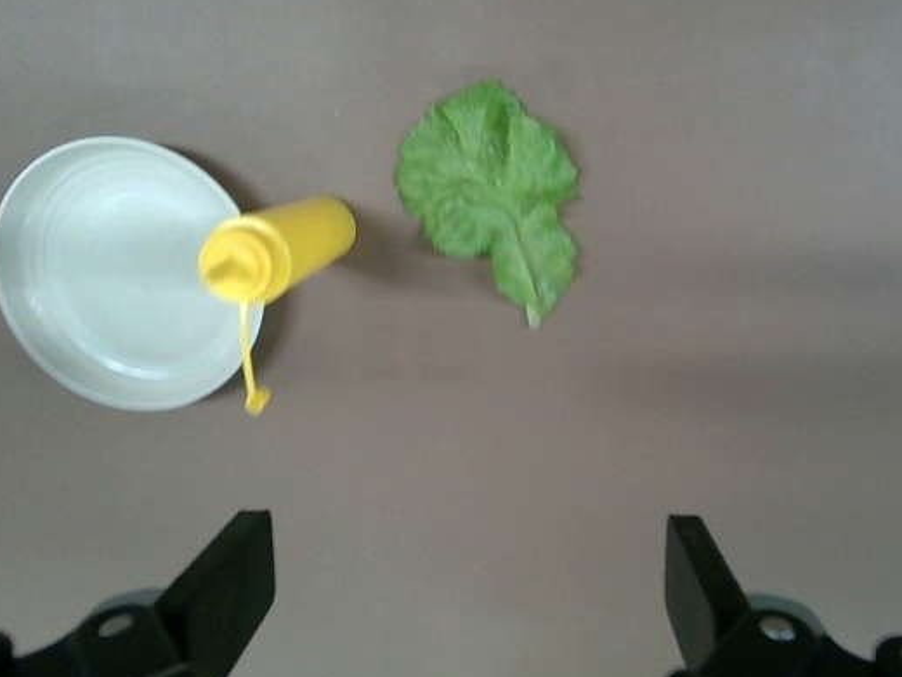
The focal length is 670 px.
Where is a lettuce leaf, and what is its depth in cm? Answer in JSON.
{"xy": [486, 174], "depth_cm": 46.8}
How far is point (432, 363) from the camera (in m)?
0.52
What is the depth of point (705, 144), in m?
0.47
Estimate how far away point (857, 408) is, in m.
0.51
